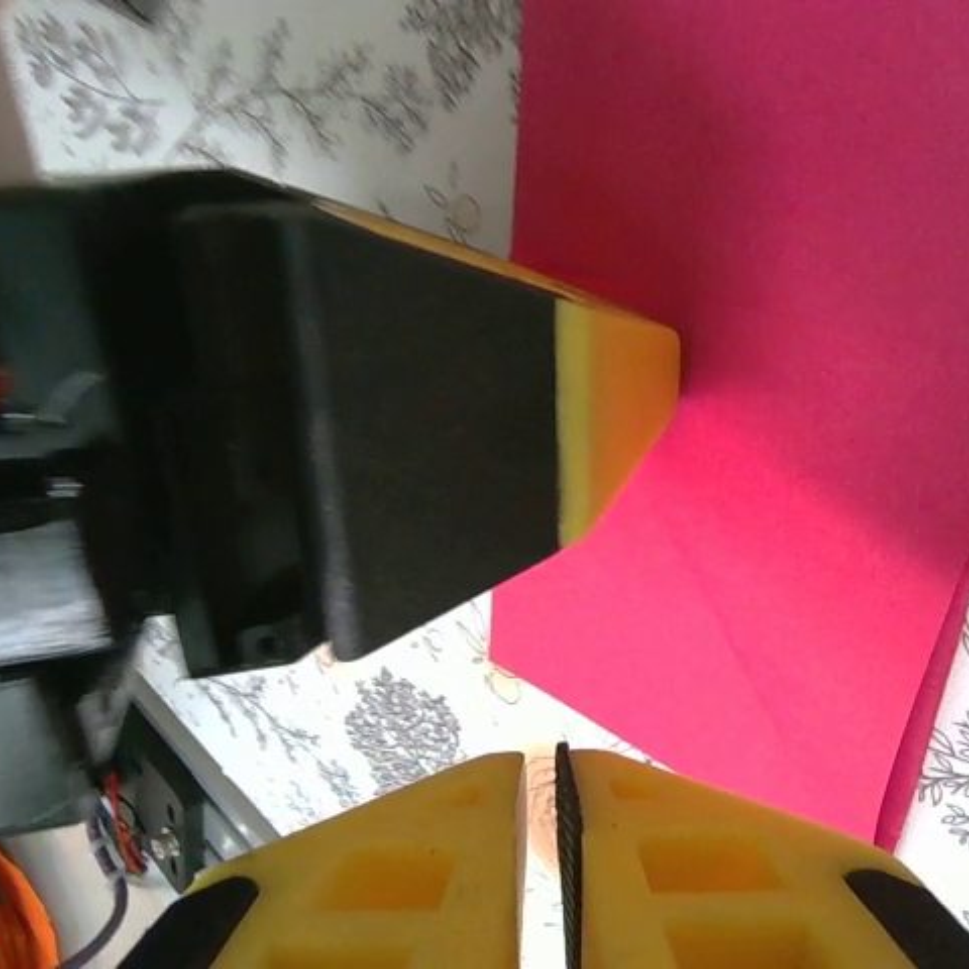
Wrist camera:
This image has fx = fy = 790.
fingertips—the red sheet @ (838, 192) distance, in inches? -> 3.6 inches
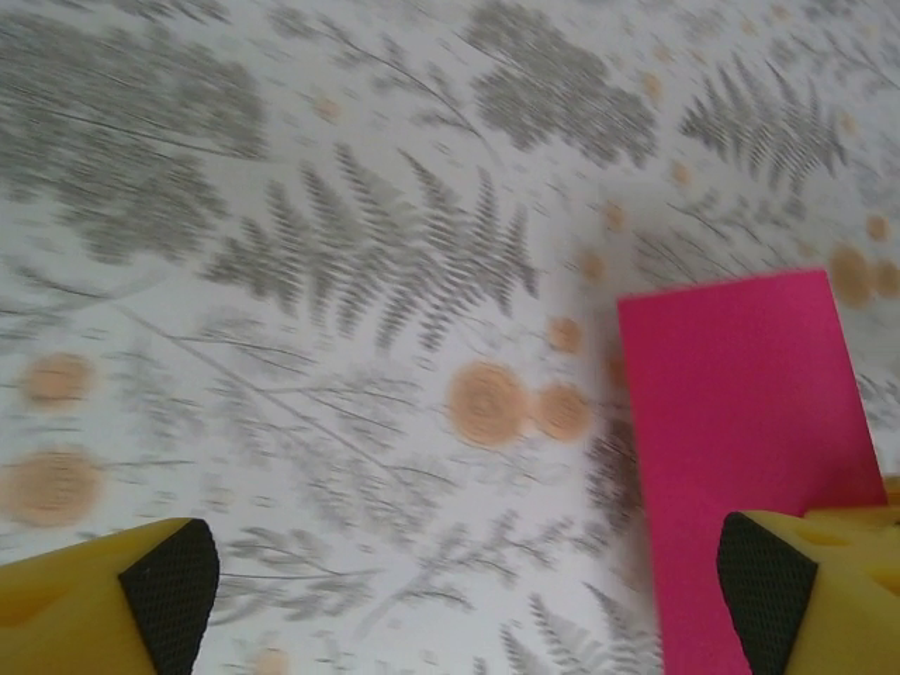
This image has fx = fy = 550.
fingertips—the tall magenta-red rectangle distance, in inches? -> 7.2 inches
